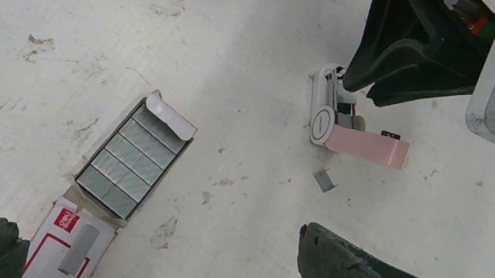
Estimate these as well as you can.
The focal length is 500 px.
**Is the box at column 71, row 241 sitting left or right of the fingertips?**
Left.

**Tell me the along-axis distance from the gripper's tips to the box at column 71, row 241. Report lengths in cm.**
About 5.0 cm.

